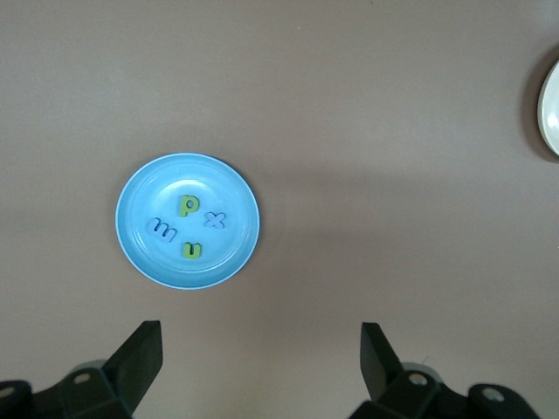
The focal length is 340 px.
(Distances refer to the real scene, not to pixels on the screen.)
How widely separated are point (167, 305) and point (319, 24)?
47.3 cm

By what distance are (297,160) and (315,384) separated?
0.395 meters

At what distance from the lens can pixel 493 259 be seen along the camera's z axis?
0.595 m

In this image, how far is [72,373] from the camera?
0.346 feet

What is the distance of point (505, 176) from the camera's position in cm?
56.4

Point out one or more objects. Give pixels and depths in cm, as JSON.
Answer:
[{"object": "bright blue plate", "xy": [148, 186], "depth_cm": 47.8}]

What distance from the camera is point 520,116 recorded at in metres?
0.543

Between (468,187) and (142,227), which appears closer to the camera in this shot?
(142,227)

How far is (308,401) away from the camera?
604 millimetres

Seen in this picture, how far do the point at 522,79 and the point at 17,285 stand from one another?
0.832m

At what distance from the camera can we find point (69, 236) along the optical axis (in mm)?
486

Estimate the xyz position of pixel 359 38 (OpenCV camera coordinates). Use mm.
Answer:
(111, -250, 482)

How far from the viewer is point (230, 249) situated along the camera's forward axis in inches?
20.23

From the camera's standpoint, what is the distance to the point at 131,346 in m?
0.126

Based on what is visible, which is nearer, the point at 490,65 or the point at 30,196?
the point at 30,196

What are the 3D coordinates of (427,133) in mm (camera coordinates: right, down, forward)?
(228, -124, 528)

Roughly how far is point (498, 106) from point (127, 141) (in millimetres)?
568
